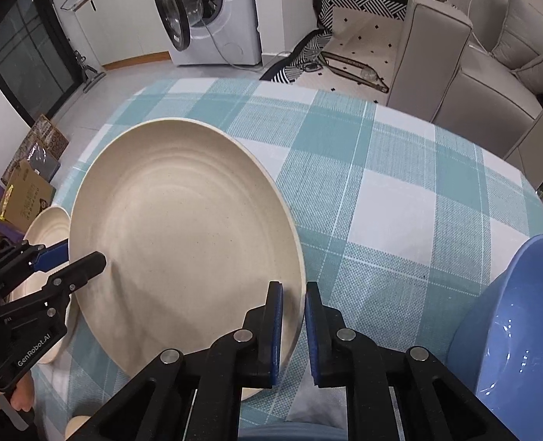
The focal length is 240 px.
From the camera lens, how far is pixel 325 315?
0.088 meters

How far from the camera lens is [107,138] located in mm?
288

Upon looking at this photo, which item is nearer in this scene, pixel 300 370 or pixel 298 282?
pixel 298 282

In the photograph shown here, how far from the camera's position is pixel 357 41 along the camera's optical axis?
43.33 inches

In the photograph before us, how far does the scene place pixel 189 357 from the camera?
70 mm

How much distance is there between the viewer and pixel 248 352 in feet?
0.238

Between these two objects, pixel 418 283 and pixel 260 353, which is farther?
pixel 418 283

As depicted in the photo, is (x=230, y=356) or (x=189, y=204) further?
(x=189, y=204)

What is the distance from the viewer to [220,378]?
56 millimetres

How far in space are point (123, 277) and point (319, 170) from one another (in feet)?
0.625

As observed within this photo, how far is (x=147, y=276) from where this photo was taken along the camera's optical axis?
15.3cm

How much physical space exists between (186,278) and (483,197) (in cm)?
29.1

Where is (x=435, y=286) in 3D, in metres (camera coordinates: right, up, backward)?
(0.133, -0.053, -0.155)

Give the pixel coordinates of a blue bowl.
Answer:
(525, 323)

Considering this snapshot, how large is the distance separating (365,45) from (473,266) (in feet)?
4.982

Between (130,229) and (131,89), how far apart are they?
1632 mm

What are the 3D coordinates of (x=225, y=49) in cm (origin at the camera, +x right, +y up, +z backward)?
(-26.1, 88.9, -99.0)

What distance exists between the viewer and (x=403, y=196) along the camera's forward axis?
7.53 inches
